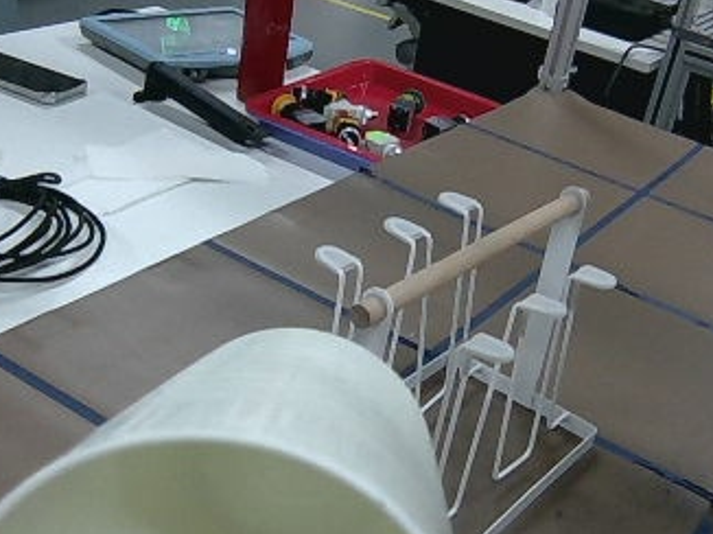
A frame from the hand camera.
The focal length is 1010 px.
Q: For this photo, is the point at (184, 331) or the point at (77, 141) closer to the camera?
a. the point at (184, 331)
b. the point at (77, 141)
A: a
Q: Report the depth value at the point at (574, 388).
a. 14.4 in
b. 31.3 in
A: b
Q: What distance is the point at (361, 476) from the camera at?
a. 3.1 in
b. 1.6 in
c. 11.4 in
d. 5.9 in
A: d
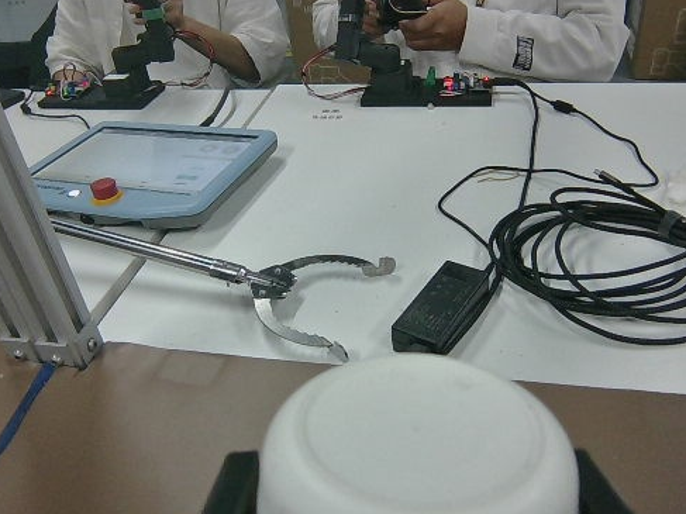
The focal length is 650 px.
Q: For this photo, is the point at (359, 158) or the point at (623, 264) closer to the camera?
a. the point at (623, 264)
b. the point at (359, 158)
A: a
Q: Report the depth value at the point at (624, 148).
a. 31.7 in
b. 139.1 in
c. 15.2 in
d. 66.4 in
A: a
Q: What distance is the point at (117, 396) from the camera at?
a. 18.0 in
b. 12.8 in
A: a
